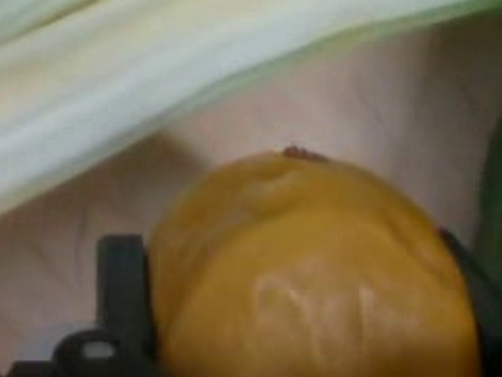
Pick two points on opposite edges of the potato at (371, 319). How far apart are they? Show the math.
Physical size ≈ 4.4 cm
Edges: (155, 323), (501, 317)
Size in pixels = √((501 − 155)² + (323 − 317)²) = 346 px
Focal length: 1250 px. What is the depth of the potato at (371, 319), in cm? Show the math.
Distance = focal length × physical size / size in pixels = 1250 × 4.4 / 346 = 15.9 cm
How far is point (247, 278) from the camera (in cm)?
15.8
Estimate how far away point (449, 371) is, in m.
0.15
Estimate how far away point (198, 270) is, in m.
0.16
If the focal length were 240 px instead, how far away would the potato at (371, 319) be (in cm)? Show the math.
Distance = focal length × physical size / size in pixels = 240 × 4.4 / 346 = 3.1 cm
